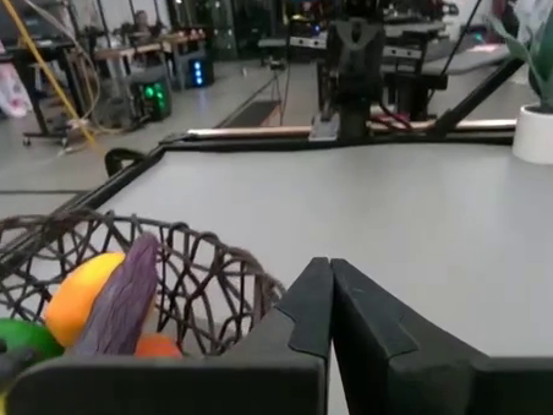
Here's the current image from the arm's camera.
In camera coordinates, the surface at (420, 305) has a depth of 32 centimetres.
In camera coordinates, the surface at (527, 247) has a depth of 38 centimetres.
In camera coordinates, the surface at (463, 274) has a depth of 35 centimetres.
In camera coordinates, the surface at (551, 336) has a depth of 27 centimetres.
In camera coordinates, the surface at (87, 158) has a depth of 368 centimetres.
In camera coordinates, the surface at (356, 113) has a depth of 70 centimetres.
